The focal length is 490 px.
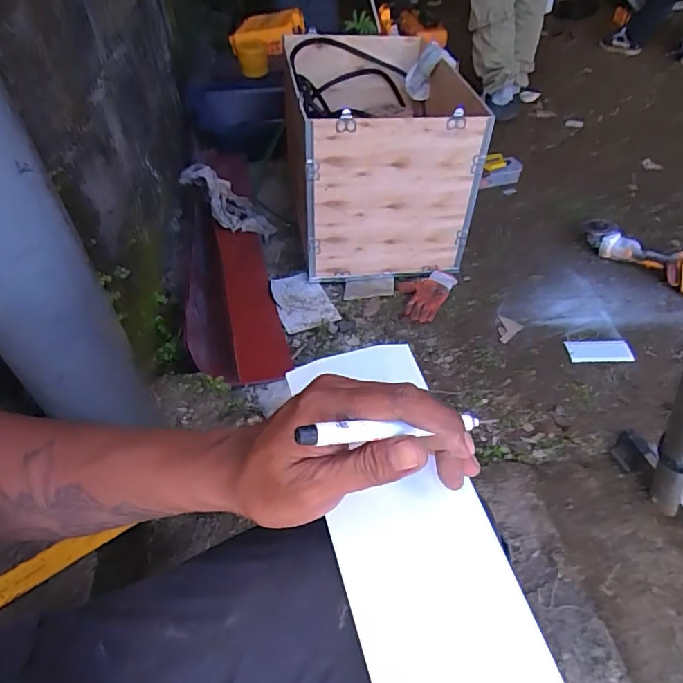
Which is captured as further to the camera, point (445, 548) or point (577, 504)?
point (577, 504)

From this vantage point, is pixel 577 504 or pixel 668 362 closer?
pixel 577 504

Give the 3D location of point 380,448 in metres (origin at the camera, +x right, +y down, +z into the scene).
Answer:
(0.020, 0.055, 0.242)

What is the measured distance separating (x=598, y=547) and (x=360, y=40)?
1644 mm

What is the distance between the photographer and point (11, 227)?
0.561m

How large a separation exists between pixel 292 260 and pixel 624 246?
100.6 centimetres

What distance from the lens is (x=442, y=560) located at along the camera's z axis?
0.292 metres

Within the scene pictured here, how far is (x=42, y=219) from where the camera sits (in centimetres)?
58.8

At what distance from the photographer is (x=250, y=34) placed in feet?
7.544

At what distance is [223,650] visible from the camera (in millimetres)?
290

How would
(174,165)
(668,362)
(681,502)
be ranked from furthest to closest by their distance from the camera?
(174,165) > (668,362) > (681,502)

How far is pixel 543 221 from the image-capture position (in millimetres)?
1683

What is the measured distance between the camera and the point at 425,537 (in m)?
0.301

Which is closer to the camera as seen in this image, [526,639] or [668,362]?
[526,639]

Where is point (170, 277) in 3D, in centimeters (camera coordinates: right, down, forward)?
(-46.5, -16.3, 139.5)

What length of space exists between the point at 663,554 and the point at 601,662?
24.8 cm

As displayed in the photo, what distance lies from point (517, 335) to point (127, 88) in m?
1.154

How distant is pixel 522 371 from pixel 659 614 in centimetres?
59.1

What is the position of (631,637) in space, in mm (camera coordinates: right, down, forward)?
(476, 489, 752)

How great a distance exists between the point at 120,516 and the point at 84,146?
31.59 inches

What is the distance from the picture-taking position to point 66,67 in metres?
0.908

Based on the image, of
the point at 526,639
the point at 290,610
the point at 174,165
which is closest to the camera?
the point at 526,639

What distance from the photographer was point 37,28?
79.0cm
